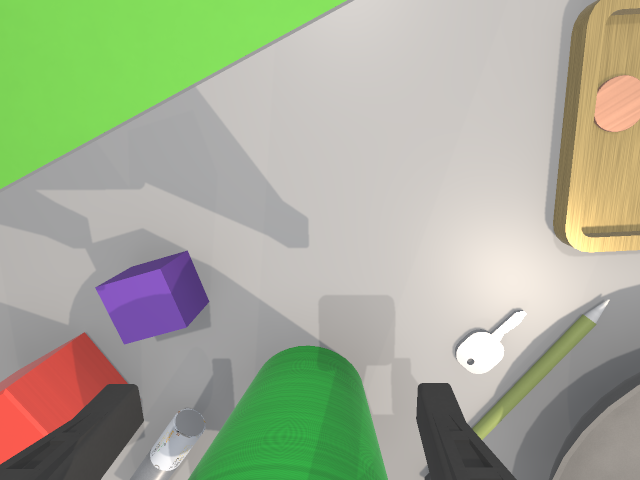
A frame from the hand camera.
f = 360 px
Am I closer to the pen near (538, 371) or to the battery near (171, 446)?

battery

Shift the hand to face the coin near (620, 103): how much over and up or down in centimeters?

right: 14.2, then up: 9.5

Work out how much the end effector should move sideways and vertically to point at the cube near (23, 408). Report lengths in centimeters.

left: 11.6, then down: 3.0

